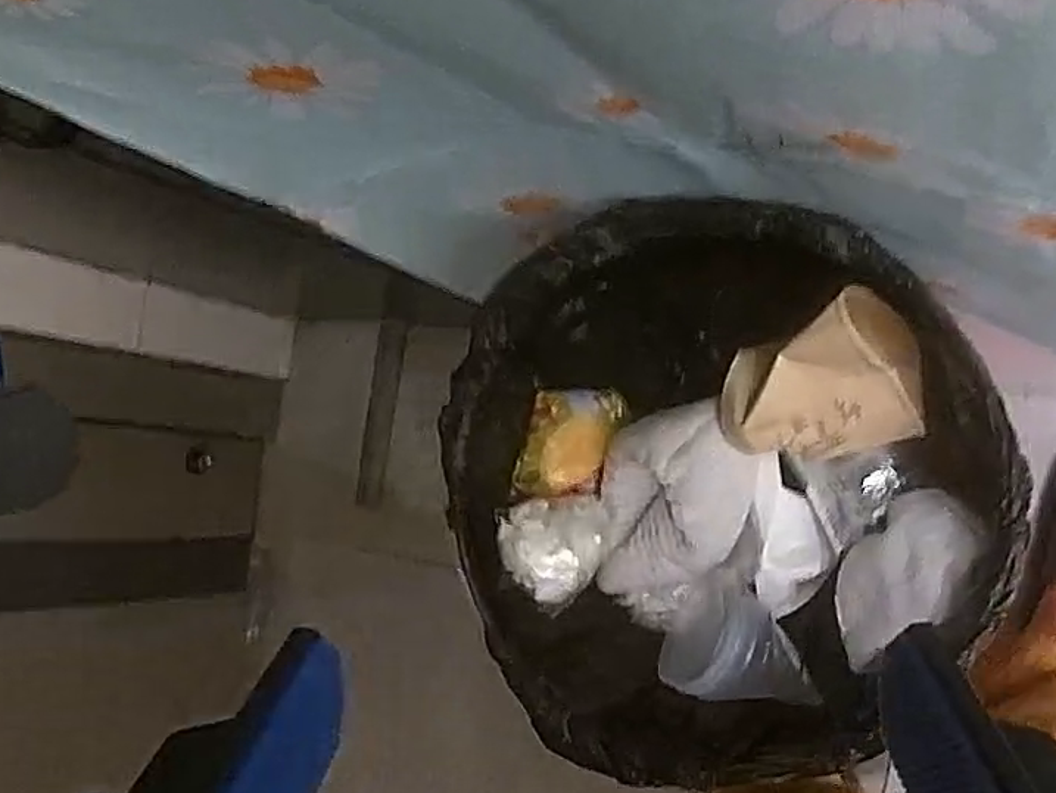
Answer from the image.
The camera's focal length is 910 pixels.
Imagine showing someone this image flipped left-to-right; which object would they see farther left, the yellow wrapper or the brown paper cup?
Answer:
the brown paper cup
If the yellow wrapper is nudged a bit to the right in the camera view, does the horizontal gap between it and the brown paper cup shrink?
Answer:
yes
If the black trash bin at <734, 494> were pushed directly away from the centre of the photo, which way would it move in the image, left or right?
Answer:
right
